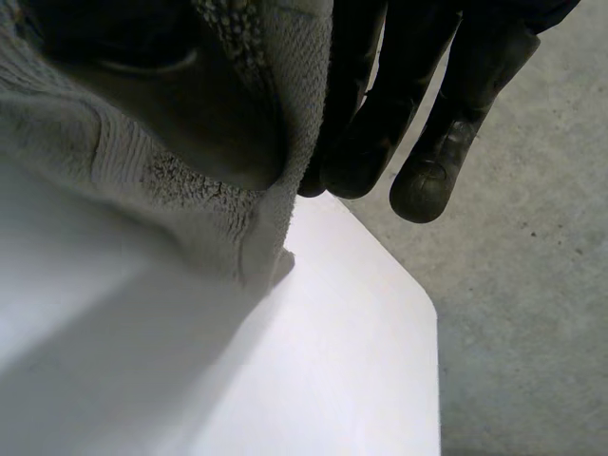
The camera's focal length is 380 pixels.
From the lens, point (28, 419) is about 19.2 centimeters away.
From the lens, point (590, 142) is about 55.7 centimeters away.
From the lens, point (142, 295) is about 28.4 centimeters away.
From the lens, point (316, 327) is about 40.4 centimeters away.
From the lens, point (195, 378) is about 27.0 centimeters away.
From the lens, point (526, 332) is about 68.4 centimeters away.
